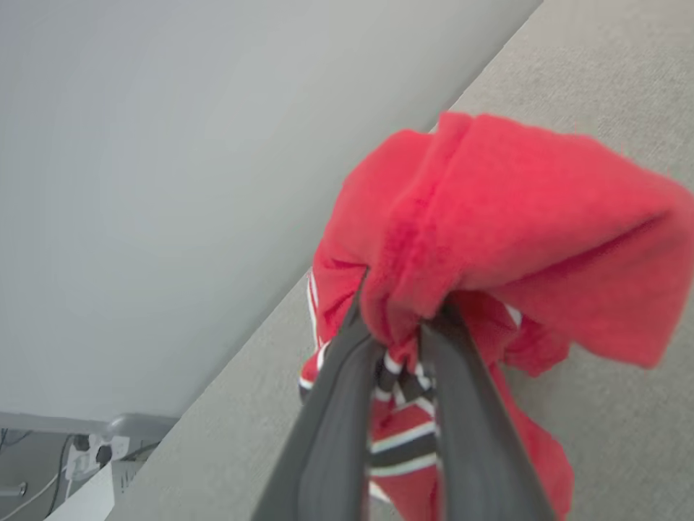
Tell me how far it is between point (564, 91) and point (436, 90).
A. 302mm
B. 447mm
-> A. 302mm
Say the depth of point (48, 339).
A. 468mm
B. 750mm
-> A. 468mm
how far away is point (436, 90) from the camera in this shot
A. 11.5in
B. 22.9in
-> B. 22.9in
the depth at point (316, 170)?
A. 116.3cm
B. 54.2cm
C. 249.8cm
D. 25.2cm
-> B. 54.2cm
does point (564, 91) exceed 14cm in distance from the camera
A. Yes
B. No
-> A. Yes
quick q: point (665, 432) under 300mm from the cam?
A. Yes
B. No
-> A. Yes
